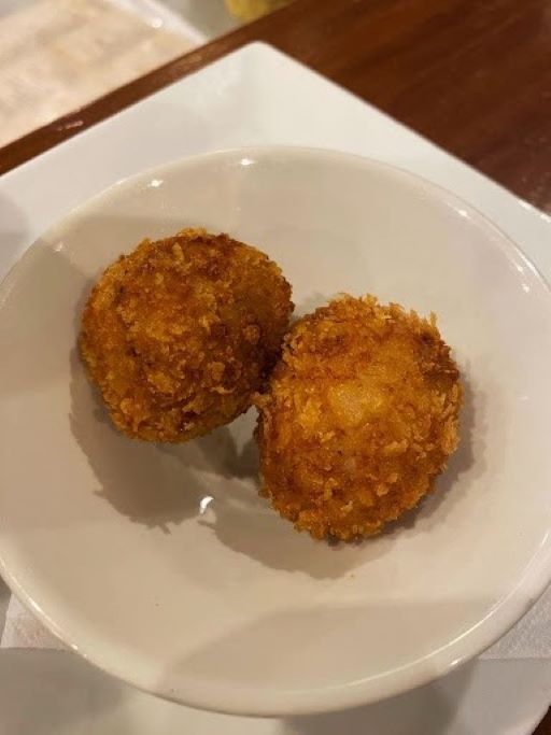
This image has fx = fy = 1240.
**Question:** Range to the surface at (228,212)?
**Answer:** about 30.7cm

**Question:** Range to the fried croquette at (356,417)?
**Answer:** about 26.3cm

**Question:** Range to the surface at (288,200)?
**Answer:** about 30.7cm

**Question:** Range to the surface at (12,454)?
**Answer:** about 26.3cm

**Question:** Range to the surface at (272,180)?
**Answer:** about 30.6cm

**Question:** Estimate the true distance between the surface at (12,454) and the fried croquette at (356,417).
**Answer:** about 7.4cm

